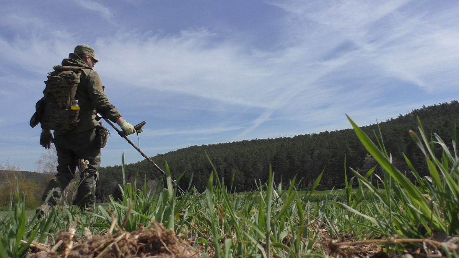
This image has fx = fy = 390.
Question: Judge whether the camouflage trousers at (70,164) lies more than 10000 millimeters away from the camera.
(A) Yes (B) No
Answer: B

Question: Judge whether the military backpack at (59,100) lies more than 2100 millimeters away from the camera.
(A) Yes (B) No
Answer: A

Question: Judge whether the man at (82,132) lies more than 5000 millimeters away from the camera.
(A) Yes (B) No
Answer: B

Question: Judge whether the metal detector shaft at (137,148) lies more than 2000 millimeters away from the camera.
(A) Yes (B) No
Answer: A

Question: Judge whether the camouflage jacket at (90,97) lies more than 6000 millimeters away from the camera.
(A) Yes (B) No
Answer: B

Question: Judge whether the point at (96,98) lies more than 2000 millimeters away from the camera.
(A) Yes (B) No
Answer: A

